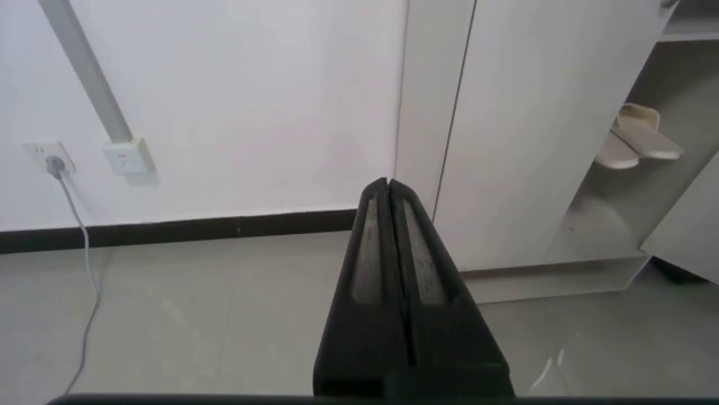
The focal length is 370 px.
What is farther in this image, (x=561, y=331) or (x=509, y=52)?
(x=561, y=331)

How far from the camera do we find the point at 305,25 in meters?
0.70

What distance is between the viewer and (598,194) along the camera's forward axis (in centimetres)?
96.4

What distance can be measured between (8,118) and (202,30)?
0.46 meters

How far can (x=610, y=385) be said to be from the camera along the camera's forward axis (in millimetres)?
782

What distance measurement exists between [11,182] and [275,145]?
62.2 centimetres

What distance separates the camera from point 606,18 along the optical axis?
459 mm

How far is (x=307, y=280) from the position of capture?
93.7cm

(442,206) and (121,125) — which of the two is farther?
(121,125)

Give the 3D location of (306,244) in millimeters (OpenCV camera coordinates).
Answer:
(-145, 103, 1015)

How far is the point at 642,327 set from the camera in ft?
2.88

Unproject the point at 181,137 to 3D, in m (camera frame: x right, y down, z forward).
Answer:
(-0.398, -0.157, 0.815)

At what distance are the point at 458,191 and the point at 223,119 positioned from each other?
0.53 meters

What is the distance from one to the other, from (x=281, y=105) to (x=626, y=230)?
2.869 feet

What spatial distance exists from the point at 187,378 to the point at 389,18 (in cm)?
85.0

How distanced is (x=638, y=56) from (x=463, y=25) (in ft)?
0.89

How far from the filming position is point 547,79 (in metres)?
0.51

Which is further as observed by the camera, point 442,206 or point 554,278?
point 554,278

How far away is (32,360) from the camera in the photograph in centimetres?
78.9

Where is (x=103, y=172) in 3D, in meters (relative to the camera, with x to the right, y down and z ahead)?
(-0.599, -0.082, 0.848)

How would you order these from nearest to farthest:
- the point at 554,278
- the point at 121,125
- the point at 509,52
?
1. the point at 509,52
2. the point at 121,125
3. the point at 554,278

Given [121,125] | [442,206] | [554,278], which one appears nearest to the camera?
[442,206]

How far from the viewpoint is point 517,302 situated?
3.014 ft
